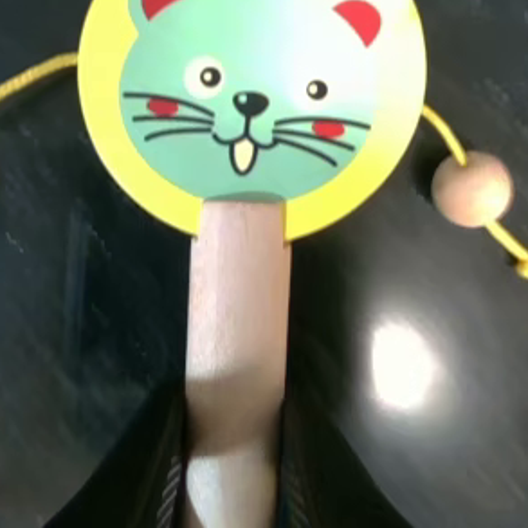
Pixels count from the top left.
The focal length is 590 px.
Please work out how wide the small wooden bead at (474, 184) is. Tell me briefly.
Answer:
Probably around 12 mm.
Report the depth value at the wooden handle at (242, 254). Tell me briefly.
Answer:
It's about 82 mm away.
